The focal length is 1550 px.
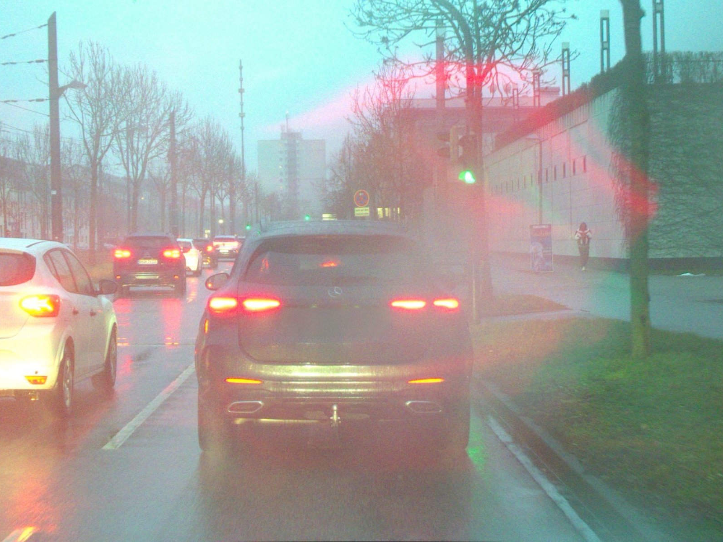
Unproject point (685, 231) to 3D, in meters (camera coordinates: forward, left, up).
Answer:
(48.17, -10.09, 1.20)

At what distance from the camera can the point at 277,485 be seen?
372 inches

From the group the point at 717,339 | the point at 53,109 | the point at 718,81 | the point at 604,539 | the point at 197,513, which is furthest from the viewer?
the point at 53,109

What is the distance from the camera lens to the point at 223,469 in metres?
9.50

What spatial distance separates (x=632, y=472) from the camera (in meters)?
9.12

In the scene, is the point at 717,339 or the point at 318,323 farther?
the point at 717,339

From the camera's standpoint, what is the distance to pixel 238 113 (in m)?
9.53

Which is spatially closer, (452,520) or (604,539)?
(604,539)

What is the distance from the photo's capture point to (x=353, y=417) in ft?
31.3

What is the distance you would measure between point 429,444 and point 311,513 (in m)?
0.84

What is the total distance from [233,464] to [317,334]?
0.94 metres

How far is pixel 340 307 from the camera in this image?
956 centimetres

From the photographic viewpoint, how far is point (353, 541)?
9511mm

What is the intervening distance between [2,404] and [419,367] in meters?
3.82

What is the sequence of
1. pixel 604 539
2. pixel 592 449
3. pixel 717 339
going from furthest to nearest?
1. pixel 717 339
2. pixel 592 449
3. pixel 604 539

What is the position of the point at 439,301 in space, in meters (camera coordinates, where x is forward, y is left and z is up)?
(9.60, -0.48, -0.19)

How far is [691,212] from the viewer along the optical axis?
4812 centimetres

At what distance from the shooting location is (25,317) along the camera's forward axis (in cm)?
1186

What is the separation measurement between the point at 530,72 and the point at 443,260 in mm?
18219

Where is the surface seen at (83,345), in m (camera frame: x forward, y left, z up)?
(11.89, 2.13, -0.57)

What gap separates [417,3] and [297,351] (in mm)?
20006

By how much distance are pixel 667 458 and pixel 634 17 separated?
6.15 metres
